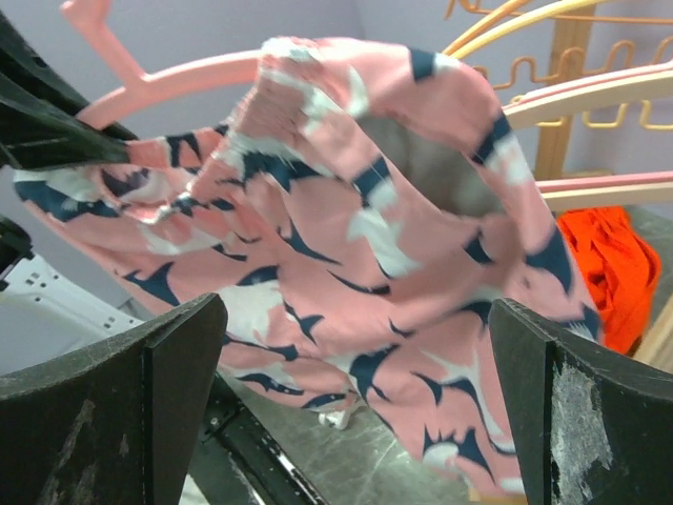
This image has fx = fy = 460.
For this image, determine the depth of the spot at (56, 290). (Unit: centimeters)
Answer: ~60.1 cm
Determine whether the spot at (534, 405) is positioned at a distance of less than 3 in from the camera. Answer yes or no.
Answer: no
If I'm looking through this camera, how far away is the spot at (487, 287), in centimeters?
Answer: ~30.3 cm
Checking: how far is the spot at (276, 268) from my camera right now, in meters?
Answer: ~0.423 m
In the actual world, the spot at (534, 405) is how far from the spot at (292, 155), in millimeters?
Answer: ~213 mm
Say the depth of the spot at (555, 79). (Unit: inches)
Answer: ~25.6 in
